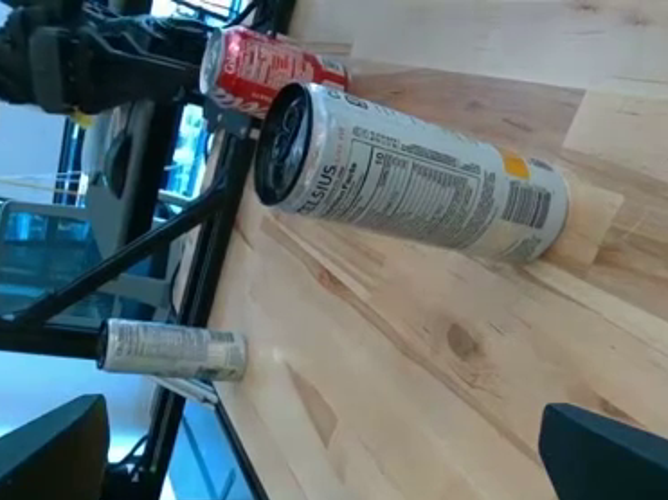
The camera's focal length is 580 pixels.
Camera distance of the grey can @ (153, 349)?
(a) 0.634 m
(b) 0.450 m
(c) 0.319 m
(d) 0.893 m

a

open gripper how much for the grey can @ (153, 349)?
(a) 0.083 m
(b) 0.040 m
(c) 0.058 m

c

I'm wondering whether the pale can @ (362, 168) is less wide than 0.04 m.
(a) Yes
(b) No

b

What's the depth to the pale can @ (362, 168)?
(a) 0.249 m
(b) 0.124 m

a

